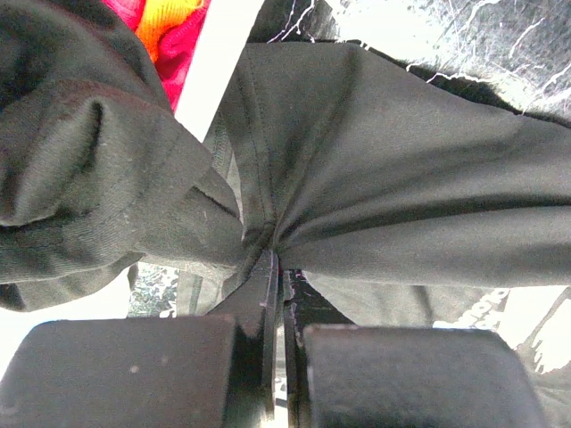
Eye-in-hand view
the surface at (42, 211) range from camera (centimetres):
7.3
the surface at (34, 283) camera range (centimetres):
13.3
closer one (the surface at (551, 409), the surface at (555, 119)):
surface at (555, 119)
